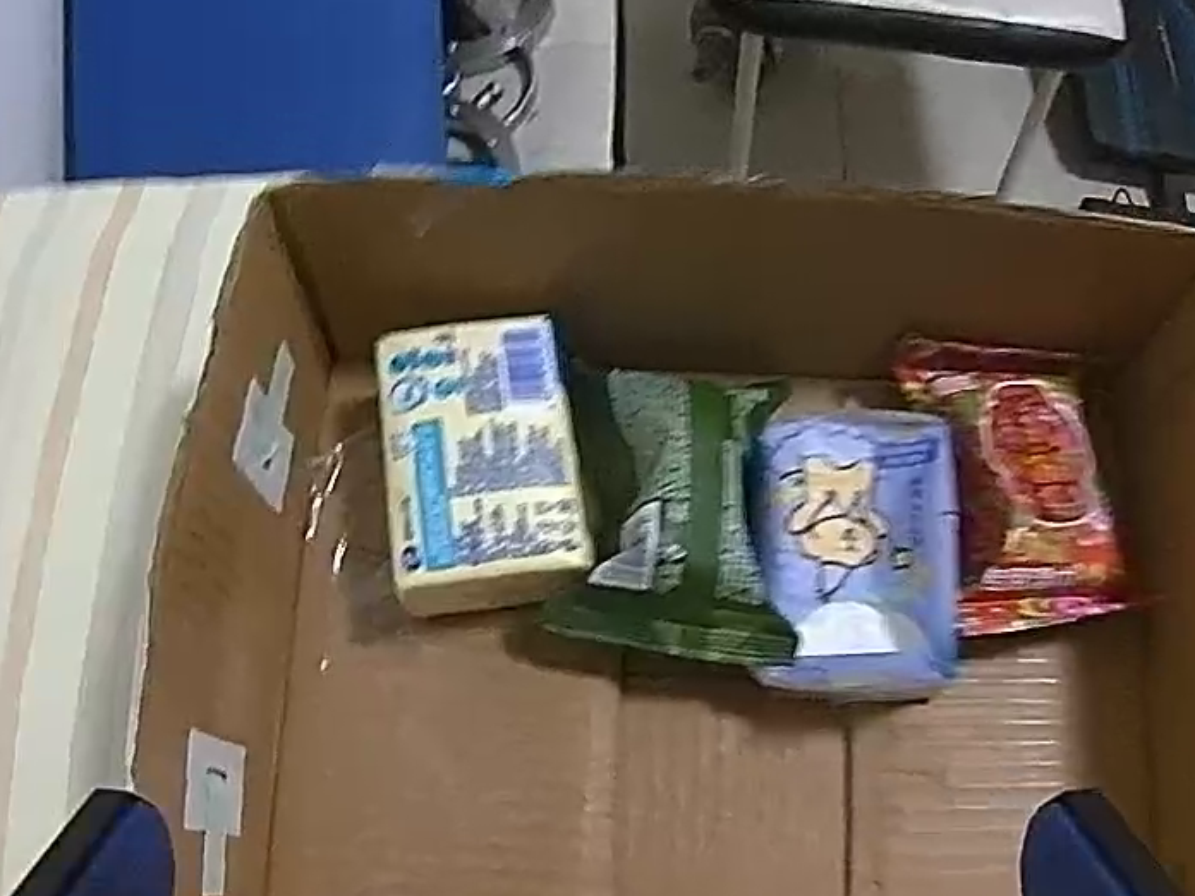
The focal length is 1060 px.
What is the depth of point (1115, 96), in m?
1.202
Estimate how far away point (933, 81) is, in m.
1.325
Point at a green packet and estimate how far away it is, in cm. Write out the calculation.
Pixel: (665, 443)
Edge pixels: (666, 652), (689, 377)
Apparent size = √((689 − 666)² + (652 − 377)²) = 276 px
Actual size ≈ 9.2 cm
Depth = focal length × actual size ÷ apparent size = 1060 × 9.2 ÷ 276 = 35.3 cm
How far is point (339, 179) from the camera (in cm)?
30.5
